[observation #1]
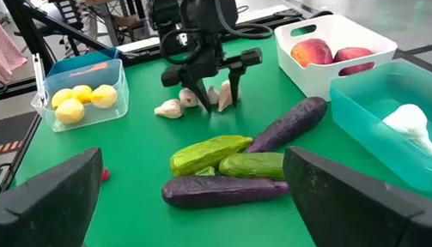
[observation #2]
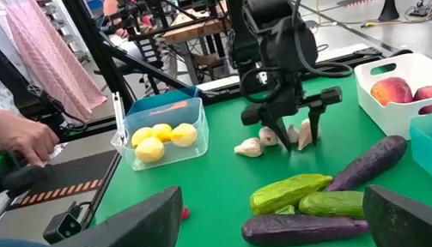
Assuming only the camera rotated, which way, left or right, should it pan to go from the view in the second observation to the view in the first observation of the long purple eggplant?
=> Right.
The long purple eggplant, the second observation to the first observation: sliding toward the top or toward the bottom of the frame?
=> Toward the top.
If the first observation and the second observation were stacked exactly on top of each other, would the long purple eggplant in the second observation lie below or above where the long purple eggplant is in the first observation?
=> Below.
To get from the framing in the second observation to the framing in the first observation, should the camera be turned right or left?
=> Right.
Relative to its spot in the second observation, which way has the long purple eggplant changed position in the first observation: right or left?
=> Left.
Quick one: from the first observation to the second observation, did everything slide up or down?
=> Down.
